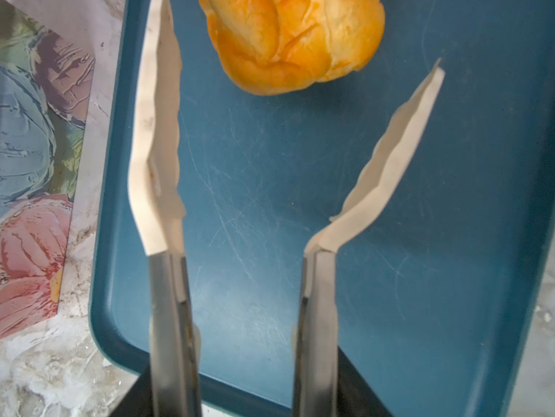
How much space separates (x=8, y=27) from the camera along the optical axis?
0.125 metres

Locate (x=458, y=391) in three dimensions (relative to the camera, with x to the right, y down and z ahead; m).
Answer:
(0.104, 0.100, 0.158)

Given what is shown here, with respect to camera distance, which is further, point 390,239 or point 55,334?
point 55,334

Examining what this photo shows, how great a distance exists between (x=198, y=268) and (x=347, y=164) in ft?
0.393

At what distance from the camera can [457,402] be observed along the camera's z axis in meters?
0.159

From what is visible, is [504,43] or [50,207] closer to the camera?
[504,43]

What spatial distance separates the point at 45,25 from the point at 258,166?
0.730ft

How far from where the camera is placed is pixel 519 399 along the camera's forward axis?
6.25 inches

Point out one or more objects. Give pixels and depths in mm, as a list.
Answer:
- ridged bun [292,36]: 117 mm

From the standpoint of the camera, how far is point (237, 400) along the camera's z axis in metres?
0.171

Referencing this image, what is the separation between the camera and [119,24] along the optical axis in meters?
0.178

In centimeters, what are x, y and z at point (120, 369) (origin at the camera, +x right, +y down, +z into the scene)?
(-12.9, 12.4, 19.0)

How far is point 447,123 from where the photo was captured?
150 millimetres

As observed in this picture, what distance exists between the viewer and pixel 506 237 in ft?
0.495

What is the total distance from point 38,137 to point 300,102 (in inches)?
7.14

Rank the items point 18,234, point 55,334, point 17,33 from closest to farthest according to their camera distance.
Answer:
1. point 17,33
2. point 18,234
3. point 55,334

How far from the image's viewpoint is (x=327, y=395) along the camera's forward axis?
0.063 m

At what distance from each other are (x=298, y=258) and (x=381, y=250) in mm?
49
